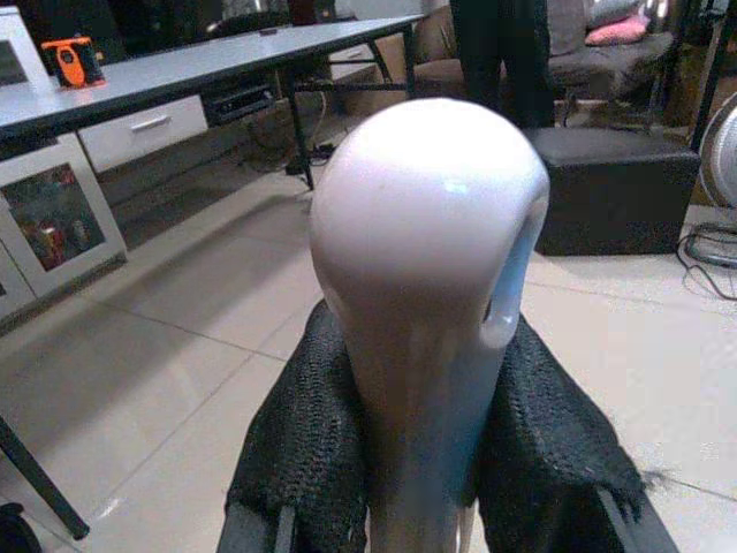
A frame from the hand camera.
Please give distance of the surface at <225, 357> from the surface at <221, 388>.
About 100 millimetres apart.

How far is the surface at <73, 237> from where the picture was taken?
About 1396 millimetres.

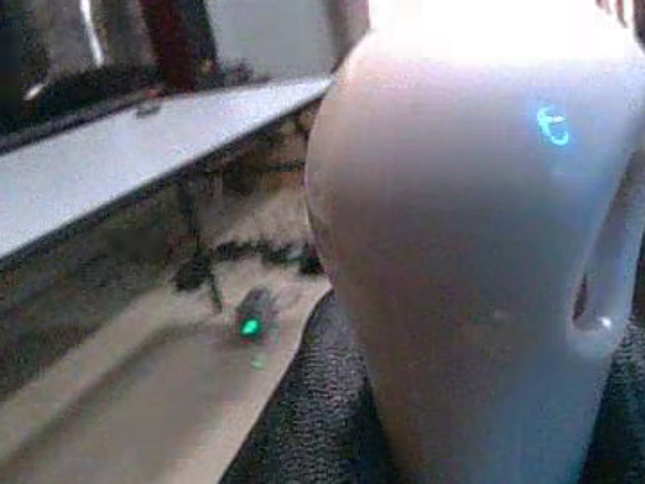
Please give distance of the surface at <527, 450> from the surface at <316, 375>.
About 21 millimetres apart.

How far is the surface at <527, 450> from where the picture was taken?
About 60 millimetres.

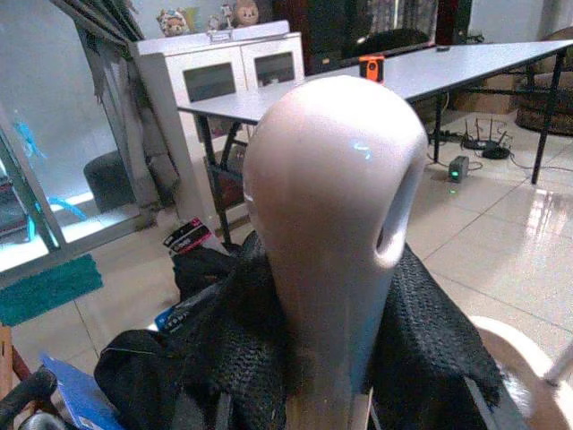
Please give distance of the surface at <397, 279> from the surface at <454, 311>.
About 11 millimetres apart.

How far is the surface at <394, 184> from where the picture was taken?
About 60 millimetres.

